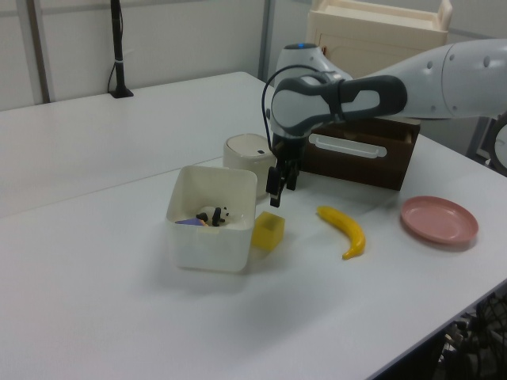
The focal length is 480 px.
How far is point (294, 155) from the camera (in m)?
1.021
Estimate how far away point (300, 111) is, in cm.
82.6
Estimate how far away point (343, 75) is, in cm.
89.8
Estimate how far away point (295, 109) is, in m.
0.830
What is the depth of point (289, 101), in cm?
83.2
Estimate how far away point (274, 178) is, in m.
1.025
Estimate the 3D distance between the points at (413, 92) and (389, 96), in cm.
3.6
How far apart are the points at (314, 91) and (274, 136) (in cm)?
23.5
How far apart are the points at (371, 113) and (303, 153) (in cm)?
29.5
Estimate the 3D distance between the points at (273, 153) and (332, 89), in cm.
28.5
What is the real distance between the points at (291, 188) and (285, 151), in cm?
15.2
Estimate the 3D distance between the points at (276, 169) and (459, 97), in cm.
42.1
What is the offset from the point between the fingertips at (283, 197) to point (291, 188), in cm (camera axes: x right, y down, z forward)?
2.1, -2.2, 3.2
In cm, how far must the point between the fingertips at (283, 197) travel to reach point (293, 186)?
4.5
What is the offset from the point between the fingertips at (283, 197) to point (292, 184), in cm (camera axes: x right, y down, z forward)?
2.4, -3.0, 2.6
